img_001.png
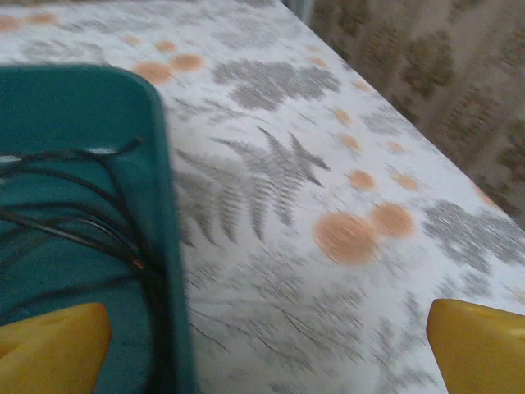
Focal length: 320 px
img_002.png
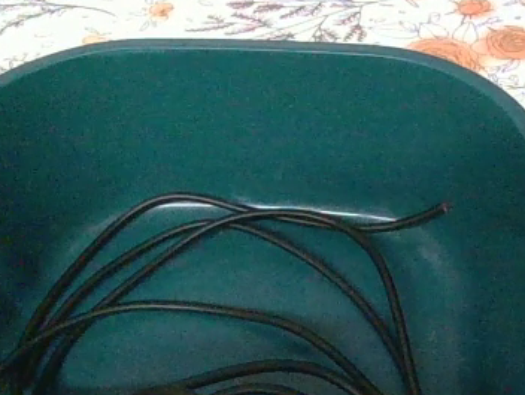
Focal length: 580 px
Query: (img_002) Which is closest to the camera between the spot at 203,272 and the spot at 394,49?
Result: the spot at 394,49
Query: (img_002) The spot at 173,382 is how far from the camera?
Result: approximately 17.6 centimeters
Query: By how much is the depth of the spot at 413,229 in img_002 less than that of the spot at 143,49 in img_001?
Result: 13.5 centimeters
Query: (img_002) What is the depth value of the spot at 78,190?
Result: approximately 21.1 centimeters
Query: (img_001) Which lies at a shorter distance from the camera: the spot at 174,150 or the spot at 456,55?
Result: the spot at 174,150
